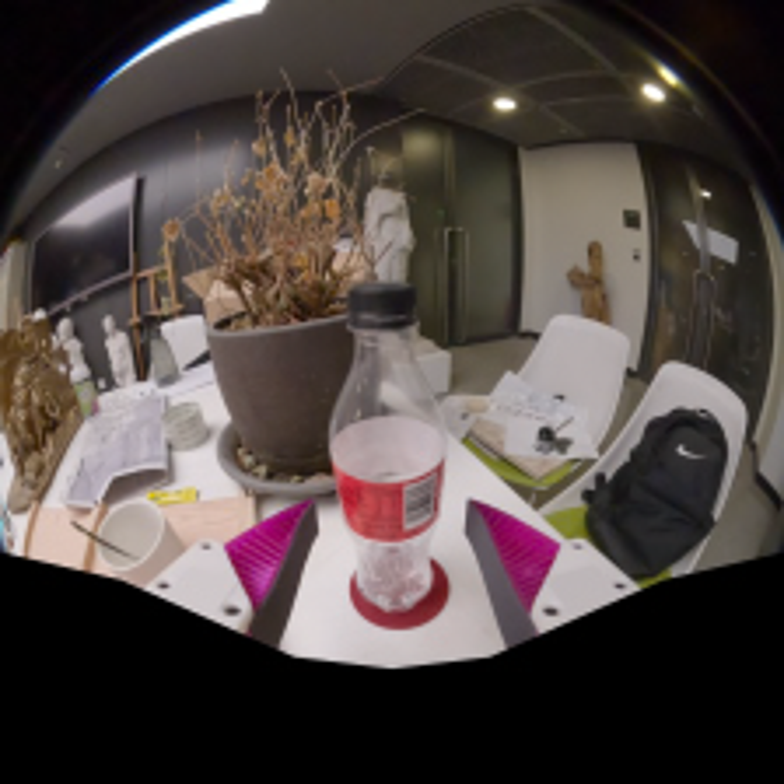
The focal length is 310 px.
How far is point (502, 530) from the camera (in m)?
0.115
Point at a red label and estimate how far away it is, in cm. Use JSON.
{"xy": [372, 509], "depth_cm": 14.1}
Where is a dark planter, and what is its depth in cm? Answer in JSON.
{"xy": [281, 386], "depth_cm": 29.0}
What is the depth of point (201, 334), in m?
1.356
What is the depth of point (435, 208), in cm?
260.8
